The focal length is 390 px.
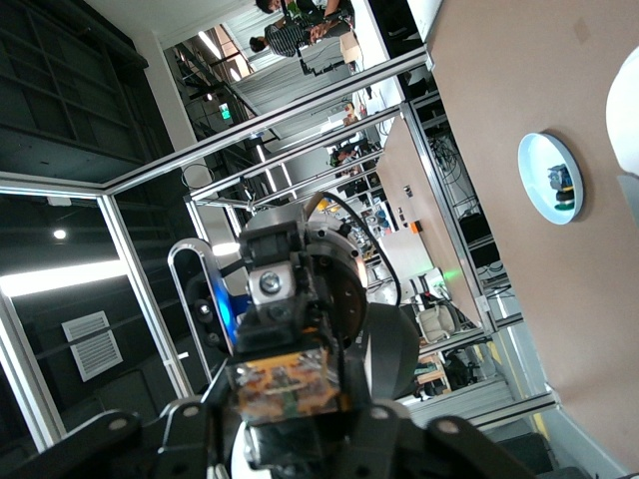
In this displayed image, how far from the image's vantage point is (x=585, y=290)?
78.8 centimetres

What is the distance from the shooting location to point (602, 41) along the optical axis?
0.502m

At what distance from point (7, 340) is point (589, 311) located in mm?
1220

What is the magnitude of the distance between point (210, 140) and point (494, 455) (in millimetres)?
1309

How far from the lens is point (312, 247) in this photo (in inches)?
11.14

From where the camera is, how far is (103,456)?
0.098m

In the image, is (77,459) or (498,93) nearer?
(77,459)

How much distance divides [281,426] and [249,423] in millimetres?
11

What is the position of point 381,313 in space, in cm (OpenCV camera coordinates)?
(6.4, 7.8, 41.6)

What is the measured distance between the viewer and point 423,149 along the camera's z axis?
1949mm

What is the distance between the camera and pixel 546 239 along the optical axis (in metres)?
0.875

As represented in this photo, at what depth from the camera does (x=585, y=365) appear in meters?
0.921

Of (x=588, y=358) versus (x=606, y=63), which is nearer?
(x=606, y=63)

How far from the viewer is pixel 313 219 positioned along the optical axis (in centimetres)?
31.8

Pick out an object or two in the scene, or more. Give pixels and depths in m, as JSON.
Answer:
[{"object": "switch", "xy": [562, 181], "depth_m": 0.672}]

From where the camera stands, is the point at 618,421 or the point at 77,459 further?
the point at 618,421

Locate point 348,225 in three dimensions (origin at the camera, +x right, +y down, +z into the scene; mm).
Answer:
(23, -14, 334)

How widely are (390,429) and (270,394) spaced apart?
4.2 centimetres
